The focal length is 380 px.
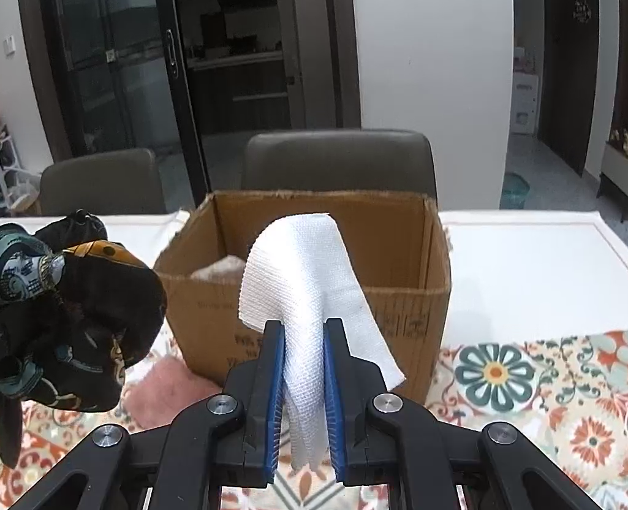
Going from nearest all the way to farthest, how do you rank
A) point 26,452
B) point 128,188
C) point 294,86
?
point 26,452 < point 128,188 < point 294,86

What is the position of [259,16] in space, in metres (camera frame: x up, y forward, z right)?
(2.220, 3.008, -0.500)

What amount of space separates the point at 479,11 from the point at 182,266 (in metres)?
1.31

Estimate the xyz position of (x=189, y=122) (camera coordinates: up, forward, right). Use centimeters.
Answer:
(57.5, 151.4, -54.5)

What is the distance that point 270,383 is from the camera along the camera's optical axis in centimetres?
8.9

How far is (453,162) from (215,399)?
4.860ft

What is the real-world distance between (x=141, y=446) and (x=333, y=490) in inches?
10.20

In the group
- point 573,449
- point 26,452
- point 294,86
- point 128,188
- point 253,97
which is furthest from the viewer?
point 253,97

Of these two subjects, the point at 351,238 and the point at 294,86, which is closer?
the point at 351,238

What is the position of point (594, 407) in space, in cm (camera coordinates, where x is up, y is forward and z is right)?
(-16.1, 28.3, 28.6)

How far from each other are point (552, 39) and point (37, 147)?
3.90m

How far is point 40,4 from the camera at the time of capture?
117.5 cm

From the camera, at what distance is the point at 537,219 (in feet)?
1.89

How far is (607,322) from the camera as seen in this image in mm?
369

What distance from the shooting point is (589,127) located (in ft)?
6.90

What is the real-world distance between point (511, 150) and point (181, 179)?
2.57 meters

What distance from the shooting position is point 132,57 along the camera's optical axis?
137.5cm

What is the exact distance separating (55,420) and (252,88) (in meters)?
3.30

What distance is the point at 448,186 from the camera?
1451 mm

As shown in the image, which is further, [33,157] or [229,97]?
[229,97]

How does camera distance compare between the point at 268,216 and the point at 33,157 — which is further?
the point at 33,157

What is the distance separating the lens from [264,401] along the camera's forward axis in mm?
82

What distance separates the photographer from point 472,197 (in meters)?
1.46
